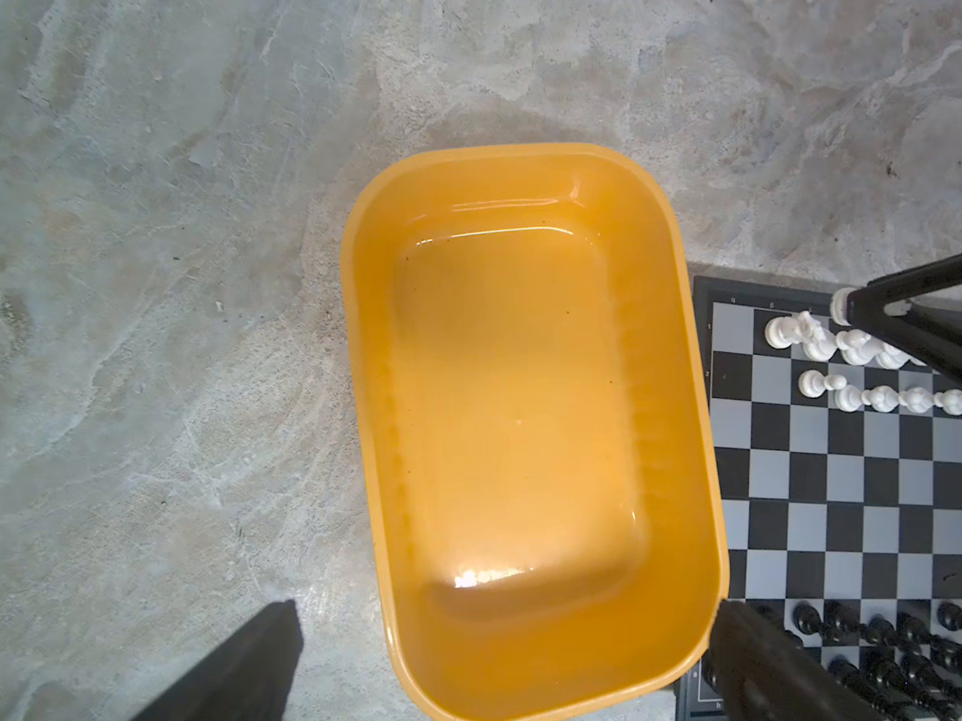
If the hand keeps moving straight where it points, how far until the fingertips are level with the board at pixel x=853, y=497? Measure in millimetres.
154 mm from the fingertips.

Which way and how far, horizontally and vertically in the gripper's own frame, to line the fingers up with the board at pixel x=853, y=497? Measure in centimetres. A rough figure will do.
Move 23 cm to the right and 11 cm down.

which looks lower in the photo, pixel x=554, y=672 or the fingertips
Pixel x=554, y=672 is lower in the photo.

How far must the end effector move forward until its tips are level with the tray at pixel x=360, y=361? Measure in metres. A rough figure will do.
0.11 m more.

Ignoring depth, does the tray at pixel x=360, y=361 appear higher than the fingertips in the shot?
Yes.

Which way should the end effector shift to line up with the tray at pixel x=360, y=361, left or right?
Confirmed: left.

